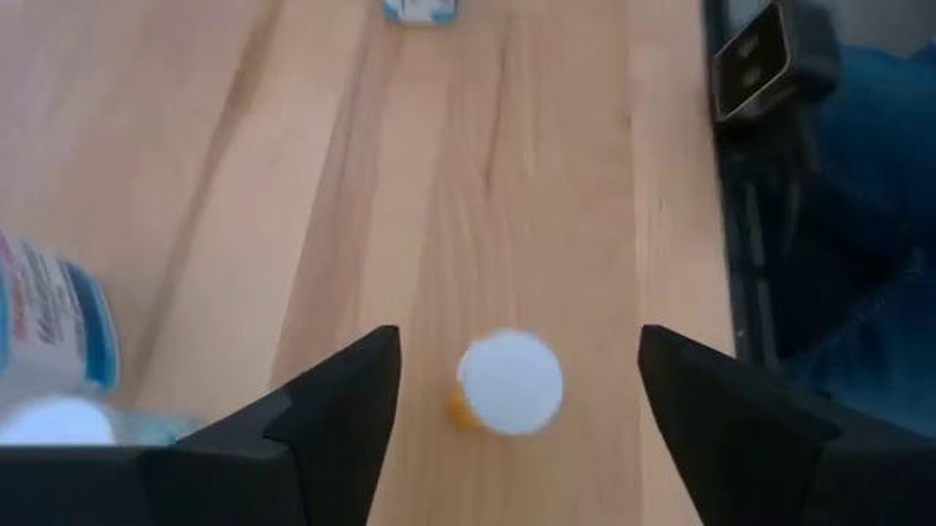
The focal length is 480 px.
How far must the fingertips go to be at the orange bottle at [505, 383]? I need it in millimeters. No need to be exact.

13 millimeters.

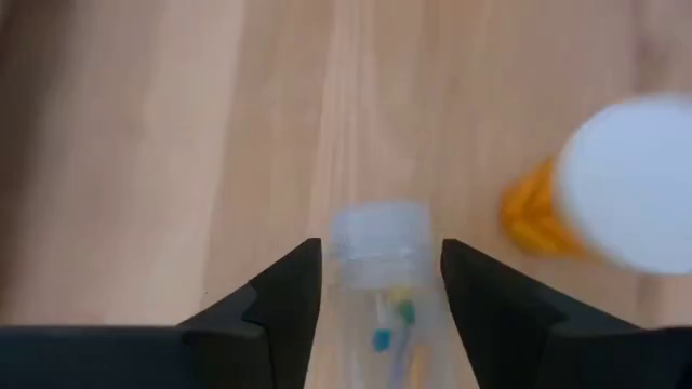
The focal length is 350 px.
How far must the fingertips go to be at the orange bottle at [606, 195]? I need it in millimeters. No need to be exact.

61 millimeters.

